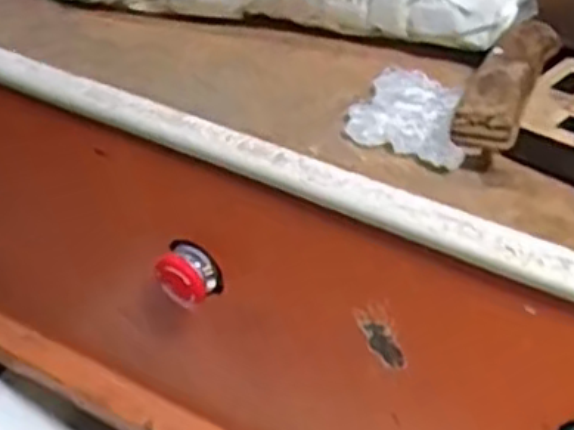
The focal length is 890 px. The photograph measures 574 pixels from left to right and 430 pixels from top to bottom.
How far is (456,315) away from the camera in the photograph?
459 millimetres

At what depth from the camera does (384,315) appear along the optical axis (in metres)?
0.485

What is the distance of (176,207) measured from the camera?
1.838 ft

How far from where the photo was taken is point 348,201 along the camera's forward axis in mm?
452

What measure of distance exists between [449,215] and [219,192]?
0.486 ft

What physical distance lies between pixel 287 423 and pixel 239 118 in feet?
0.726

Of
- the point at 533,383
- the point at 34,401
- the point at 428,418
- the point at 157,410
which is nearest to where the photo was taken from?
the point at 533,383

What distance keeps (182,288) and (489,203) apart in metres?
0.199

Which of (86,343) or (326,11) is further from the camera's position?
(86,343)

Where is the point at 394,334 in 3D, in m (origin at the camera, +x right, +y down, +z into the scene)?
(0.060, 0.067, 0.492)

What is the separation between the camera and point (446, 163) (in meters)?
0.464

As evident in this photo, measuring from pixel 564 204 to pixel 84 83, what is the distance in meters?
0.284

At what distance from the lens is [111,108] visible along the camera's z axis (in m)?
0.525

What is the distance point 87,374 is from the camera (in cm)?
71.3

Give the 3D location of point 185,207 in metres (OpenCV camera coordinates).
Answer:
(-0.062, -0.005, 0.552)

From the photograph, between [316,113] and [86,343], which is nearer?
[316,113]

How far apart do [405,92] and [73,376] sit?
0.374m

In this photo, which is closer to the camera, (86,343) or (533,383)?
(533,383)

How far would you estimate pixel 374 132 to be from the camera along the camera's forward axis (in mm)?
483

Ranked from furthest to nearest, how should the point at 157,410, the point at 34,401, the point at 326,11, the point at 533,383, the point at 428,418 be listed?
1. the point at 34,401
2. the point at 157,410
3. the point at 326,11
4. the point at 428,418
5. the point at 533,383

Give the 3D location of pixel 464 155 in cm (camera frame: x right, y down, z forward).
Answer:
(9.4, -3.1, 46.5)

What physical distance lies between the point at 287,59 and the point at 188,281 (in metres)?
0.158

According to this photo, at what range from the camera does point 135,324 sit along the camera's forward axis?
69.1 centimetres
